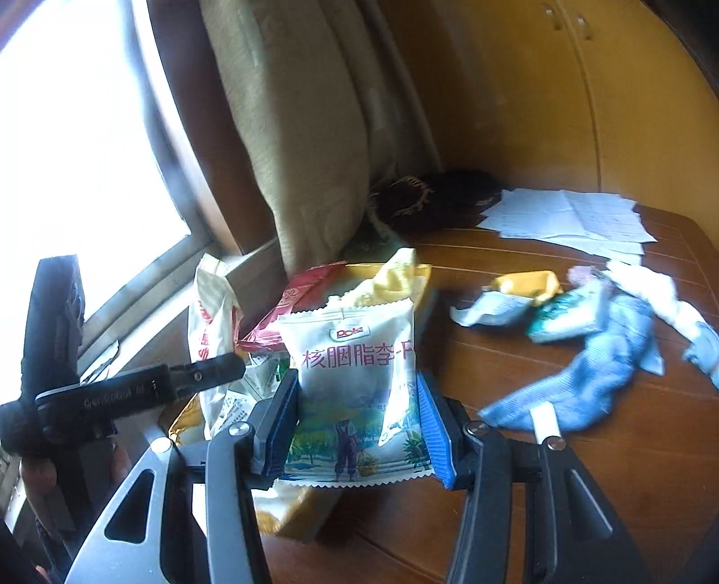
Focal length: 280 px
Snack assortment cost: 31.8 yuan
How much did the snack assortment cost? 31.8 yuan
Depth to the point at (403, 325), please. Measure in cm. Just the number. 11.5
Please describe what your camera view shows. A gripper with blue-lined jaws holds a small white packet with Chinese writing over a yellow box of packets, on a brown wooden table with socks, more packets and papers, beside a bright window and a curtain.
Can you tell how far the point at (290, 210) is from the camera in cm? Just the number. 35.0
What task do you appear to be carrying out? I seem to be picking up or placing a packaged item at a box on a table.
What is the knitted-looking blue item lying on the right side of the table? It looks like a blue sock.
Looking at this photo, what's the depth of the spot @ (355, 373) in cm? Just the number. 11.0
